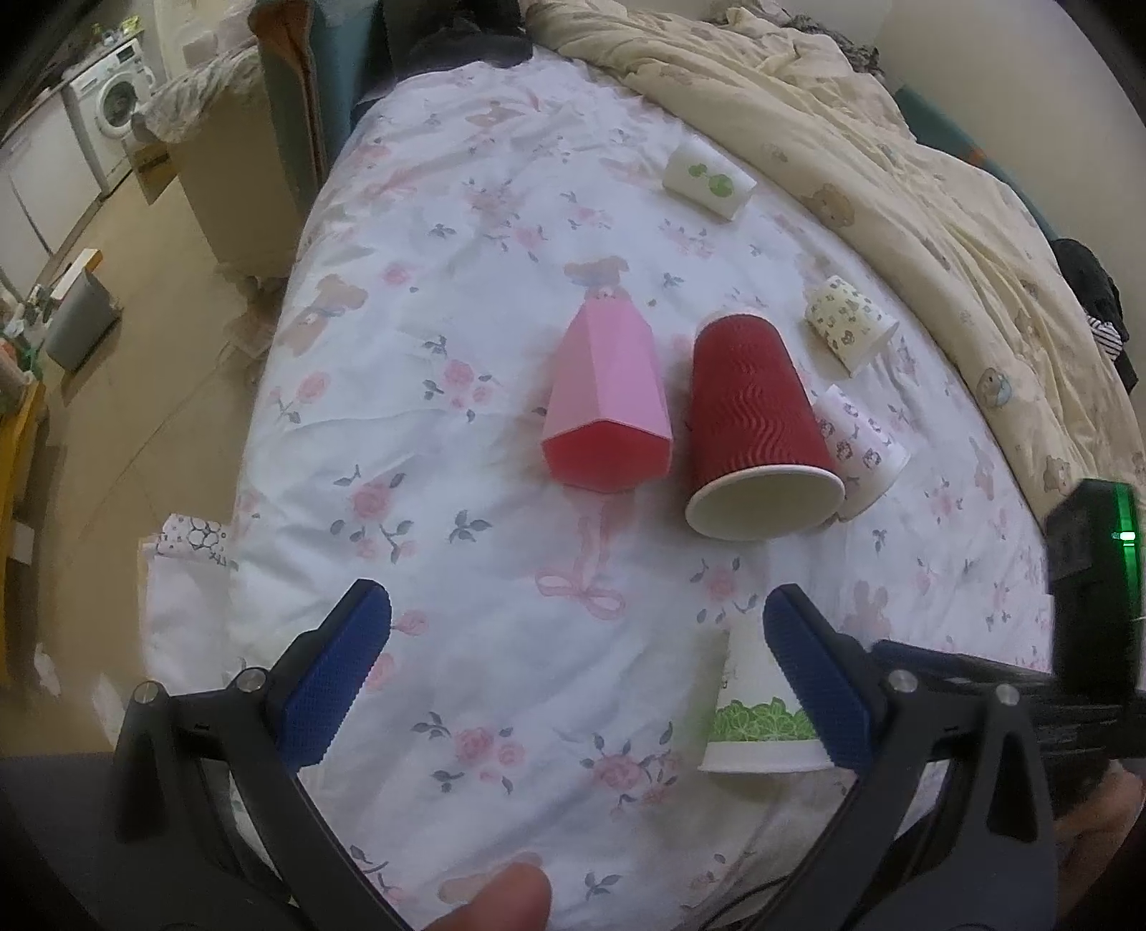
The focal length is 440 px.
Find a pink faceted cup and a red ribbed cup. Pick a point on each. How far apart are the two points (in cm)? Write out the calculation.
Pink faceted cup: pixel (609, 394), depth ≈ 19.8 cm
Red ribbed cup: pixel (752, 415), depth ≈ 20.2 cm
Offset across the image ≈ 7.1 cm
Depth offset = 20.2 - 19.8 = 0.4 cm
Straight-line distance = √(offset across the image² + depth offset²) = √(7.1² + 0.4²) = 7.1 cm
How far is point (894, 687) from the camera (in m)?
0.059
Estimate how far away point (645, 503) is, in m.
0.244
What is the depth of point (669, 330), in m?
0.302
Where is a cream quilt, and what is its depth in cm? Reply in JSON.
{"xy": [896, 157], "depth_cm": 51.9}
